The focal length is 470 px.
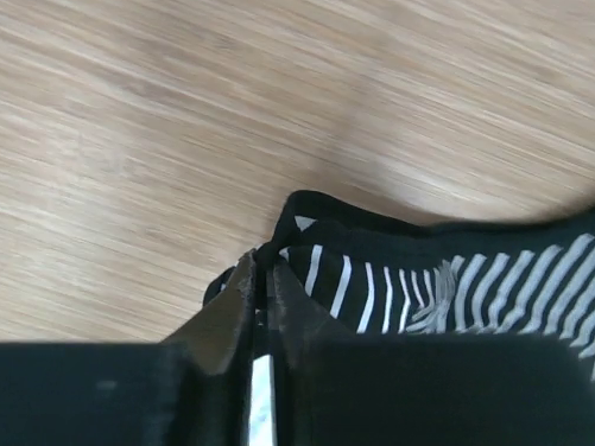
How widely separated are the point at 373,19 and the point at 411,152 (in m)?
0.056

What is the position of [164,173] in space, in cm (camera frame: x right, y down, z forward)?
(-5.6, -2.1, 19.5)

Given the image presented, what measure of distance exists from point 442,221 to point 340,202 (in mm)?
47

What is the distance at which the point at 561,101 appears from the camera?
0.641 ft

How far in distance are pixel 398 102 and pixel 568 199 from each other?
8.9cm

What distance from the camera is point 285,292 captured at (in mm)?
109

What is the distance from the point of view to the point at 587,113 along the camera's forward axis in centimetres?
19.8

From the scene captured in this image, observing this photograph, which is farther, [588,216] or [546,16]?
[588,216]

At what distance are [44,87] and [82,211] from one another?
54 mm

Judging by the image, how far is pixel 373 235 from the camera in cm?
20.5

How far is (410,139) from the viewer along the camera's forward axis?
0.197m

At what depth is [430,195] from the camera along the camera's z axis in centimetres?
20.5

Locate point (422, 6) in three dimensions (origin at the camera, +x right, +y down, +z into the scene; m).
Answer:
(0.048, -0.084, 0.180)

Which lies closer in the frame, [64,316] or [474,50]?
[474,50]

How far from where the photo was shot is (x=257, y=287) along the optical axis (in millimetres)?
118

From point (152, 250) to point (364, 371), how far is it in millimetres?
186

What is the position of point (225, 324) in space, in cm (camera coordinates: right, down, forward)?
(-1.4, 1.9, 8.9)

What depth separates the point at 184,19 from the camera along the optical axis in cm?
17.6

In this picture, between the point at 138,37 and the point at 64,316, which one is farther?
the point at 64,316

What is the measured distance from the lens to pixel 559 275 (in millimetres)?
217

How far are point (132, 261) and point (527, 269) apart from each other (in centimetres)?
17.8
